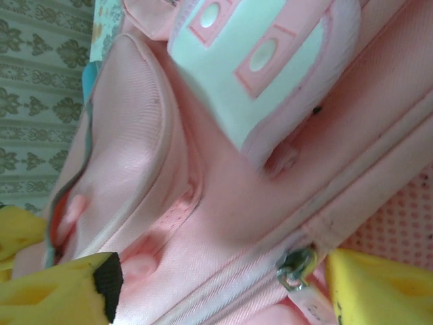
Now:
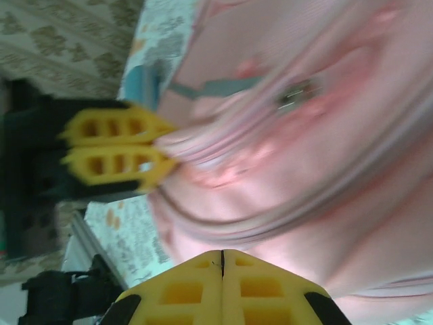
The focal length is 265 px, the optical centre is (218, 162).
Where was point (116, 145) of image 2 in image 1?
out of view
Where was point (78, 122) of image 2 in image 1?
out of view
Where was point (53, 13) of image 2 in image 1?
out of view
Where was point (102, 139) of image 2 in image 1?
out of view
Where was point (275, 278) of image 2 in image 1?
on the gripper
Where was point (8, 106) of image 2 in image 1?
out of view
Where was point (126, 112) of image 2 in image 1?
moved
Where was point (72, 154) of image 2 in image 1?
out of view
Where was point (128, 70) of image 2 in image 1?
[92, 59]
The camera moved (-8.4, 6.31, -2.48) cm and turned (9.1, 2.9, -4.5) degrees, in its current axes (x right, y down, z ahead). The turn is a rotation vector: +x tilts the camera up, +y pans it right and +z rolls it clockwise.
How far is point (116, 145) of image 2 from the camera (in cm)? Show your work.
Same point in image 1: out of view, so can't triangulate
Depth ~ 14.0 cm
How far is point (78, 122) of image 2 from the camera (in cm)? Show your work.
Same point in image 1: out of view, so can't triangulate
Depth ~ 13.4 cm
